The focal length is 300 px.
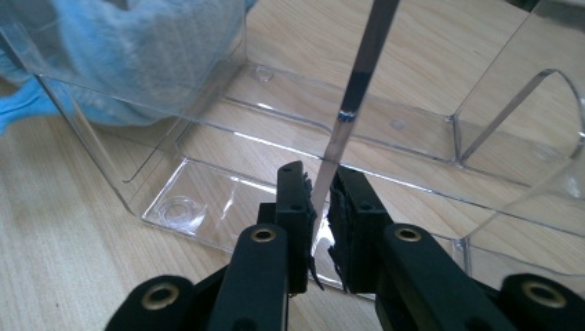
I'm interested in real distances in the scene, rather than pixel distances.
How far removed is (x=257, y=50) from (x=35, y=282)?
7.87 inches

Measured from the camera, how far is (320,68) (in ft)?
0.777

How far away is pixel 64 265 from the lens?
0.126m

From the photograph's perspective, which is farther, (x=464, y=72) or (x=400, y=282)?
(x=464, y=72)

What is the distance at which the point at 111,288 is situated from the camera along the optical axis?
0.402 ft

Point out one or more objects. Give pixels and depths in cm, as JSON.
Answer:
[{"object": "organizer", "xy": [388, 159], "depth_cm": 18.5}]

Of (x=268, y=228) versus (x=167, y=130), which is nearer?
(x=268, y=228)

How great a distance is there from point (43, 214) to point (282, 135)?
0.121 m

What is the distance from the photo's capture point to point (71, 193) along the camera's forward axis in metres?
0.146

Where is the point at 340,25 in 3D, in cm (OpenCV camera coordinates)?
(4.6, -13.3, 28.4)

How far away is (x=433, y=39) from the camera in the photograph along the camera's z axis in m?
0.290

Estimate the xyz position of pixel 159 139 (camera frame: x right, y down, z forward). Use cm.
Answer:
(-7.4, -1.4, 16.8)

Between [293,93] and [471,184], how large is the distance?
0.124 meters

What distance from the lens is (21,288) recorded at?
119mm

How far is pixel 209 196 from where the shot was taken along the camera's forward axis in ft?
0.507

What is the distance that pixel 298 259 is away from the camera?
0.075m

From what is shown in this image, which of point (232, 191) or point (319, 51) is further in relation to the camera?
point (319, 51)

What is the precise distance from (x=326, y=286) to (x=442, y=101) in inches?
6.99
